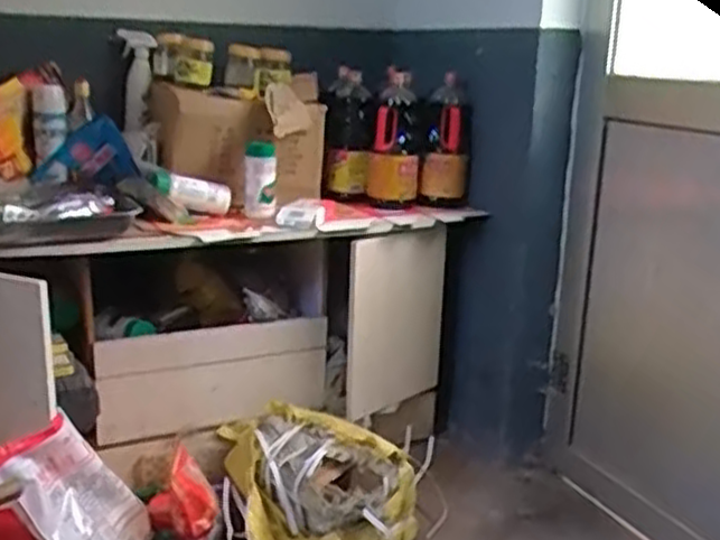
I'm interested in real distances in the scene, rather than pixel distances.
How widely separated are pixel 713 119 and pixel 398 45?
0.757 meters

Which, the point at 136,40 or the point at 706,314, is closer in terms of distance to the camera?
the point at 706,314

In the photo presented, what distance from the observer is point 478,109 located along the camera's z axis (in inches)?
67.72

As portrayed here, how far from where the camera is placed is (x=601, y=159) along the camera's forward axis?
156.7 centimetres

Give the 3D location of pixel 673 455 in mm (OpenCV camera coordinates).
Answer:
(601, 355, 1569)

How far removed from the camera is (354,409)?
169.0 cm

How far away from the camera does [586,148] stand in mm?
1606

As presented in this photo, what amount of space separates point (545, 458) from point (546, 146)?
0.672 meters

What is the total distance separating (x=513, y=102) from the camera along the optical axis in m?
1.638

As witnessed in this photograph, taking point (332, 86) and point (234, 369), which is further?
point (332, 86)

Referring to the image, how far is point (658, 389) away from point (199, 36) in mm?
1134

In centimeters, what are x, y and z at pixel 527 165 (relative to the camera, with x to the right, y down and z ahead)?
(33.7, -21.0, 163.9)

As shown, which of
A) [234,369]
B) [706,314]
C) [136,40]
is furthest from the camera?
[136,40]

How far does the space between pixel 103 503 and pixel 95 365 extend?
9.52 inches

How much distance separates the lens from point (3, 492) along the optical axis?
115.1 centimetres

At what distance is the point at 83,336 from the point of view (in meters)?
1.522

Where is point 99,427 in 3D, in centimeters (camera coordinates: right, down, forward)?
(-49.0, 29.6, 153.1)

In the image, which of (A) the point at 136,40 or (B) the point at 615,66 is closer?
(B) the point at 615,66

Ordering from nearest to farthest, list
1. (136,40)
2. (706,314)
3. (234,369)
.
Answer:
(706,314), (234,369), (136,40)

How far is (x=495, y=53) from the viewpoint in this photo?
1670mm

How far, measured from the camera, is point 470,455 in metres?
1.939

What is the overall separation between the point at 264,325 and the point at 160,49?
24.98 inches

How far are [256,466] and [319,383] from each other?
0.295m
